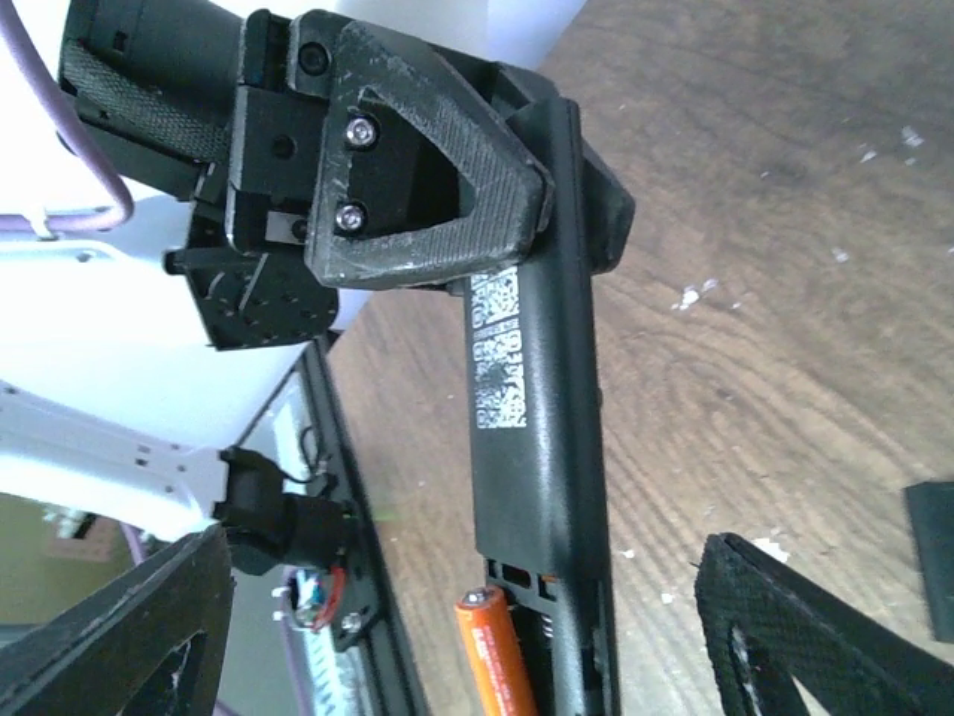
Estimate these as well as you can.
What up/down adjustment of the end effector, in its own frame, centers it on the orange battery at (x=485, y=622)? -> 21 mm down.
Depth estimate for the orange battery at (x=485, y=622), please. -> 110 mm.
